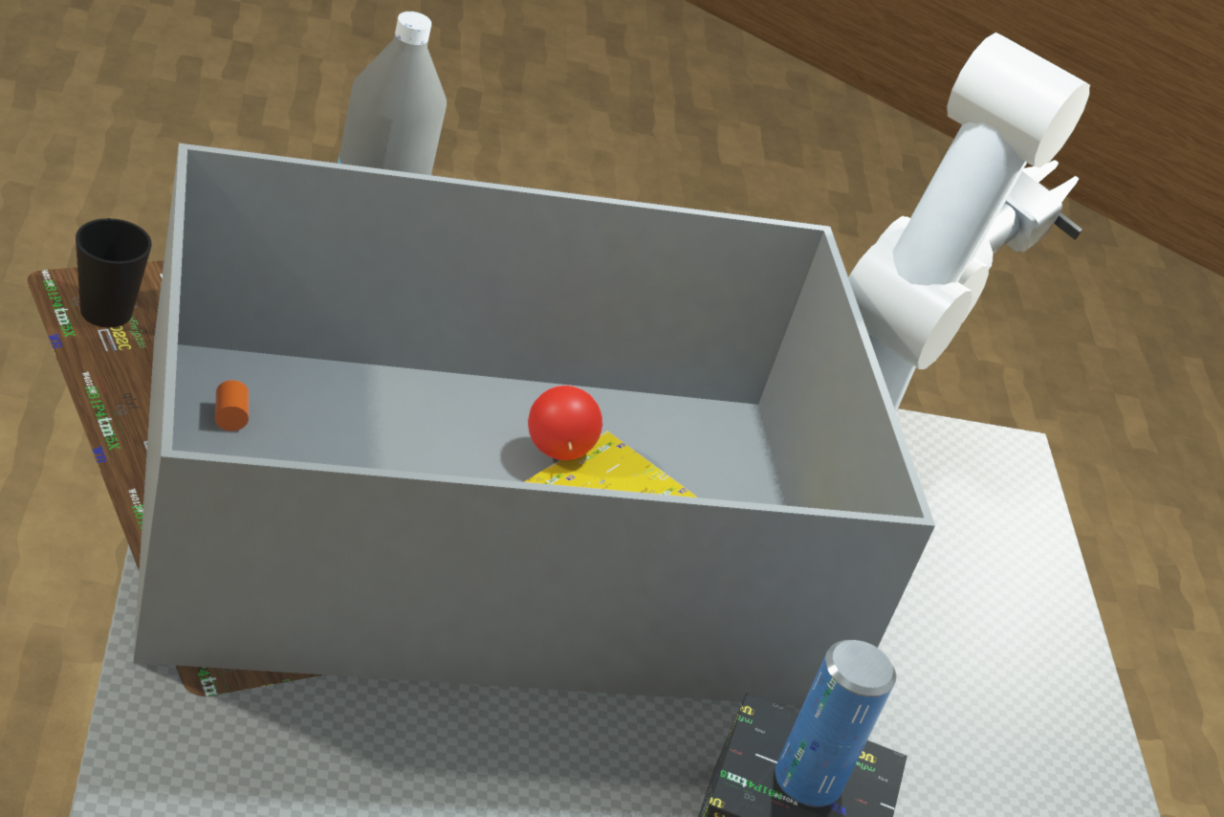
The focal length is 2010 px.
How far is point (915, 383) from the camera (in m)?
3.736
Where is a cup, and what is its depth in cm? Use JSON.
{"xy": [110, 270], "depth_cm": 181.4}
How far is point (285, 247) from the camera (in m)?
1.812
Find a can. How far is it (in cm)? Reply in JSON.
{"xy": [835, 722], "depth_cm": 144.3}
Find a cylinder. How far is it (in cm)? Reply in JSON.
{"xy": [231, 406], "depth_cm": 177.9}
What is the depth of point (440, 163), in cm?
391.0
